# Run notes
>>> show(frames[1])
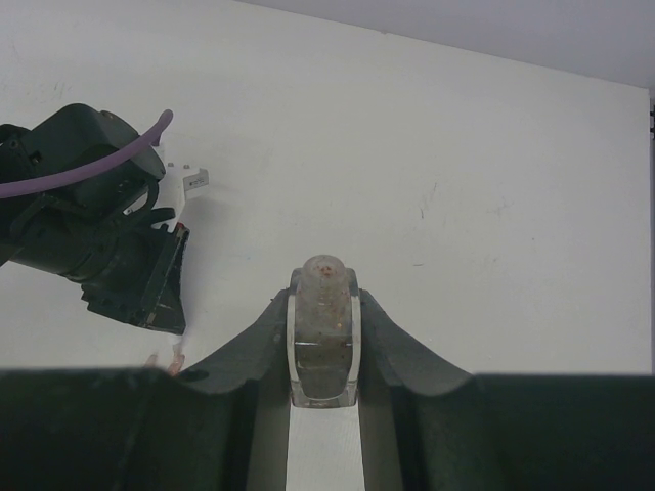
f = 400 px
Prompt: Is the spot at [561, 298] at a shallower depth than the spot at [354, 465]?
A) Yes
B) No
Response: B) No

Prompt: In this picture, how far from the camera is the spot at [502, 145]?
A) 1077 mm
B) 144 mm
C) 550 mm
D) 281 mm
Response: C) 550 mm

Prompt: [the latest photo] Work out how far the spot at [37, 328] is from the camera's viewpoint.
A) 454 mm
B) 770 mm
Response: A) 454 mm

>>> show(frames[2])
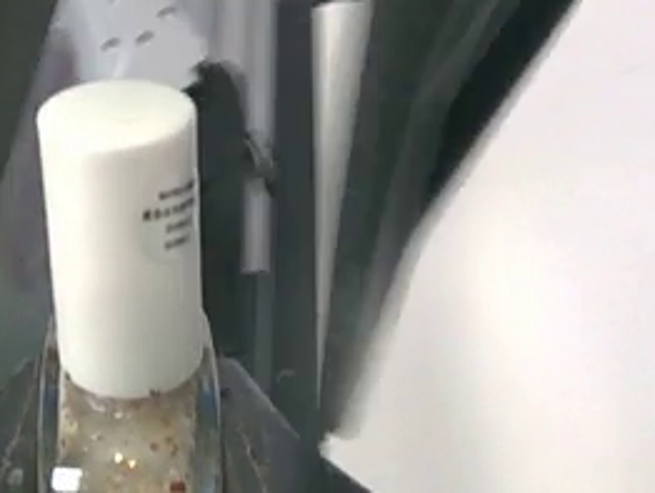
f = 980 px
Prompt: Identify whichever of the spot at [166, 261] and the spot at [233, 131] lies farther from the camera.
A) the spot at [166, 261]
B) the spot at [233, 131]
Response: B) the spot at [233, 131]

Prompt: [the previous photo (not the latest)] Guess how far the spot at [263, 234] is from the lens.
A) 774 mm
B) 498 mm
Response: B) 498 mm

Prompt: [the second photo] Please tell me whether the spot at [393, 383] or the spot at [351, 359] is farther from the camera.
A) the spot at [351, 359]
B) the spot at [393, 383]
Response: B) the spot at [393, 383]

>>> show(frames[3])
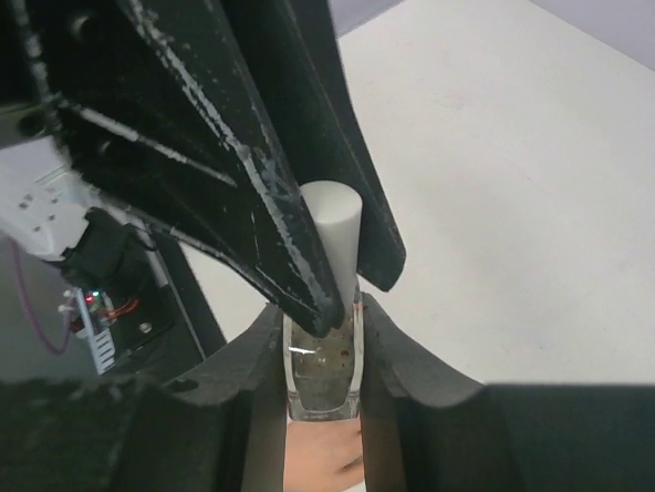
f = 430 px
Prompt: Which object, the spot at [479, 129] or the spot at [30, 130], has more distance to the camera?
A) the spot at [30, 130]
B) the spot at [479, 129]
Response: B) the spot at [479, 129]

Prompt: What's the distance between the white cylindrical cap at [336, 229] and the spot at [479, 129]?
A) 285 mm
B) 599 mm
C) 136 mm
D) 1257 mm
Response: B) 599 mm

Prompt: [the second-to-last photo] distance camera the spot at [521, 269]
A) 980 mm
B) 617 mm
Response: B) 617 mm

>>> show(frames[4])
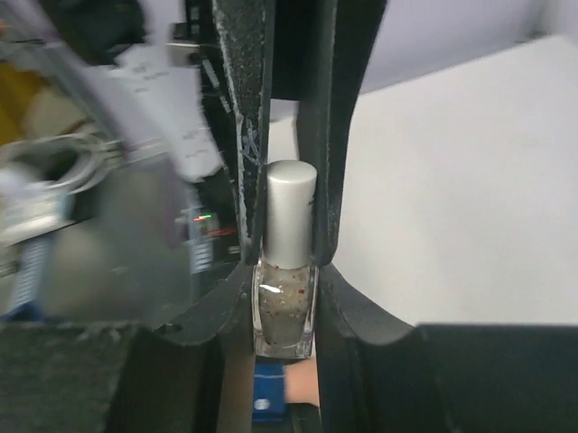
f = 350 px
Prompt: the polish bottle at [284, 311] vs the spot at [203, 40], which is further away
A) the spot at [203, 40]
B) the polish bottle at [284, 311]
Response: A) the spot at [203, 40]

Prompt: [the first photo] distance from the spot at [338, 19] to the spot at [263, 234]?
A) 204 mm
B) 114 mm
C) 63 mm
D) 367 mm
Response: D) 367 mm

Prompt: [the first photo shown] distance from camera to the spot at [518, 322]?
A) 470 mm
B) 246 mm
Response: A) 470 mm

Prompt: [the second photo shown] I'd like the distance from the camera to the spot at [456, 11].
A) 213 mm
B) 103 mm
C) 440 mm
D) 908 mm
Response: B) 103 mm

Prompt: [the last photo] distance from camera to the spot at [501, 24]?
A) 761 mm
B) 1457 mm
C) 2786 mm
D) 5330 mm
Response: A) 761 mm

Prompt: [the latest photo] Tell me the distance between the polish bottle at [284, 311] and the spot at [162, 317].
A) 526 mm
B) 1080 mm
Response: A) 526 mm

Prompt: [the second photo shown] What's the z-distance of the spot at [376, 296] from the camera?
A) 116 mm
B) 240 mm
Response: A) 116 mm

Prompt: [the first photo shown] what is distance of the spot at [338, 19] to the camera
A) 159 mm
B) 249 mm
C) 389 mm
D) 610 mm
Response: D) 610 mm

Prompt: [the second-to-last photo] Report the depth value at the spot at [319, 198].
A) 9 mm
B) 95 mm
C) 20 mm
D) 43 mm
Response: B) 95 mm

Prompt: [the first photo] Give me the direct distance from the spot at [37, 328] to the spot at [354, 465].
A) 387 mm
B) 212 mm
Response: A) 387 mm

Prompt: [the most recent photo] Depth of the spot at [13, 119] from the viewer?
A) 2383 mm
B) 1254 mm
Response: A) 2383 mm

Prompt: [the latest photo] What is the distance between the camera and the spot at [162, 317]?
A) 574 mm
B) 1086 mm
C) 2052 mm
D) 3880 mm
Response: A) 574 mm

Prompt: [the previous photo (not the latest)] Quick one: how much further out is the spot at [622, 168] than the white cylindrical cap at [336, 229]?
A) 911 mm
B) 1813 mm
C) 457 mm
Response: C) 457 mm

